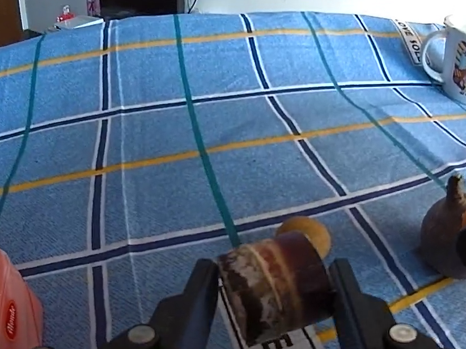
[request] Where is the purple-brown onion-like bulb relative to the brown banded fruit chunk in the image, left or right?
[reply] Right.
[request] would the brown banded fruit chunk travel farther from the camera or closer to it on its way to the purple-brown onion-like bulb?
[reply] Farther.
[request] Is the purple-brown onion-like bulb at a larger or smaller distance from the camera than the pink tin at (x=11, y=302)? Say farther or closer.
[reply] Farther.
